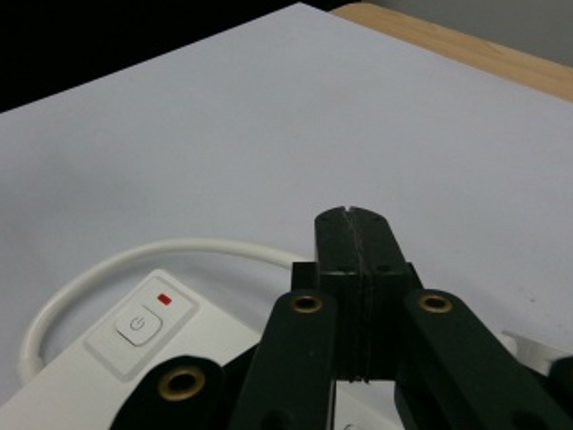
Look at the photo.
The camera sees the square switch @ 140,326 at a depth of 15.9 centimeters.
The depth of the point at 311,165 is 25.7 centimeters.
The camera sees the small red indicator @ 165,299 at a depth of 16.7 centimeters.
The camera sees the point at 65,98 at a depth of 35.1 centimeters.
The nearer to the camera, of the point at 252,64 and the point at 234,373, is the point at 234,373.
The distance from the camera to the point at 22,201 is 26.2 centimeters.
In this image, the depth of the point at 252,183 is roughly 25.1 centimeters.
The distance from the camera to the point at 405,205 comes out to 22.4 centimeters.
